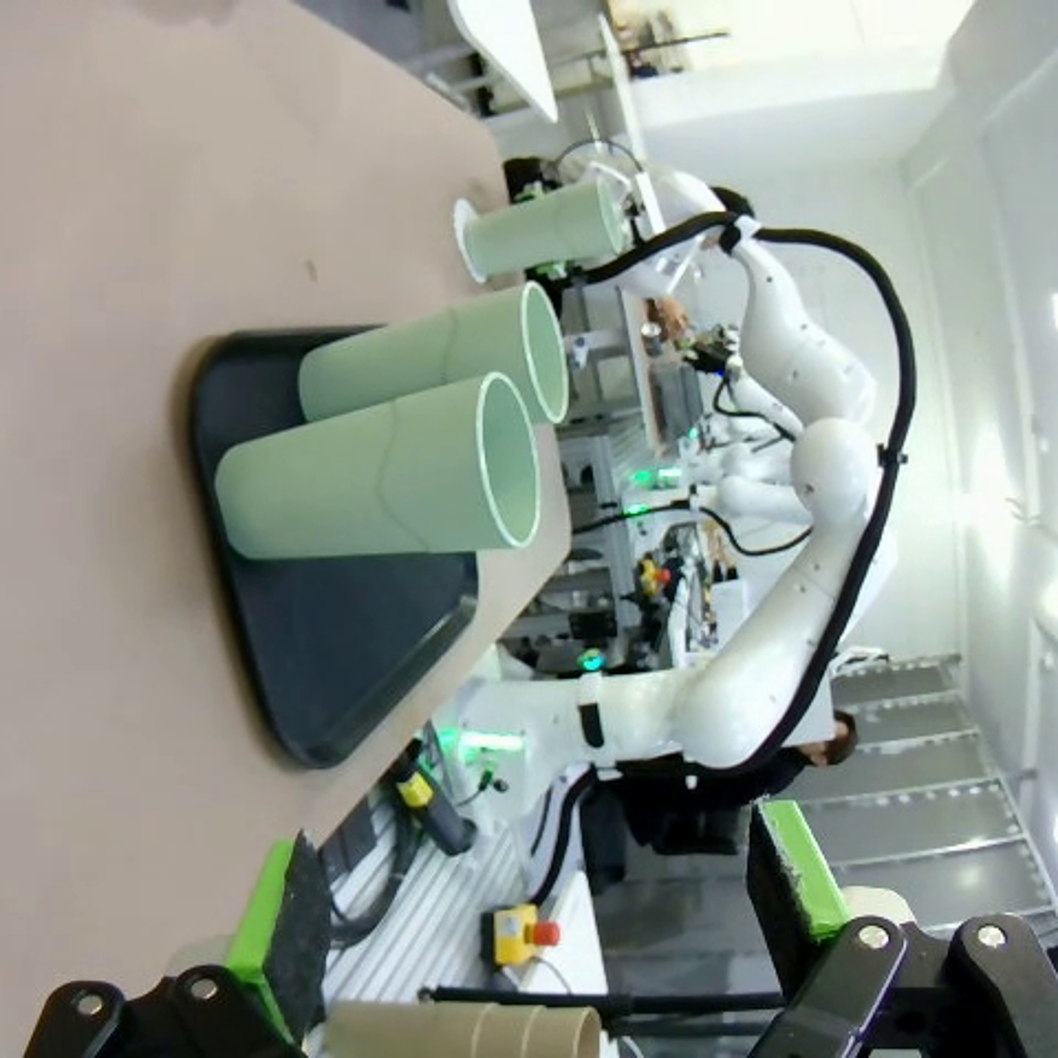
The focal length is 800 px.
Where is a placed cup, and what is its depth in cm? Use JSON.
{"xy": [505, 331], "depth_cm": 43.6}
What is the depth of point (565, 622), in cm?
275.1
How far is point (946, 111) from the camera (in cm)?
356.3
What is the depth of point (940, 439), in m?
4.68
